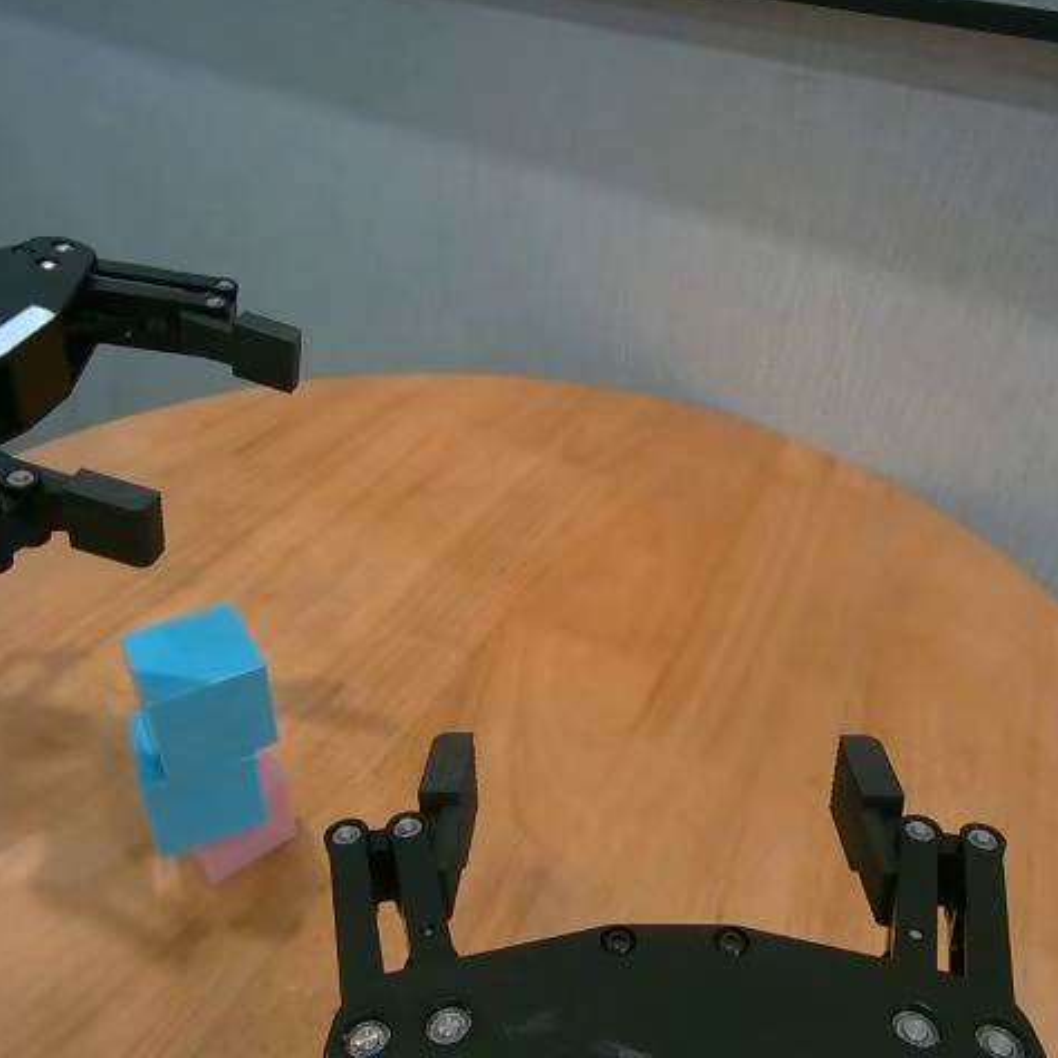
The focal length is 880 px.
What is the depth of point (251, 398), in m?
0.54
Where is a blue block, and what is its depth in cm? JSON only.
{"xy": [199, 668], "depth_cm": 22.6}
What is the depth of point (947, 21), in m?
0.40
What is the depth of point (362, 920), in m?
0.12
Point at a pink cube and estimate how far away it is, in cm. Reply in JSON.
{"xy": [224, 858], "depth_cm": 27.2}
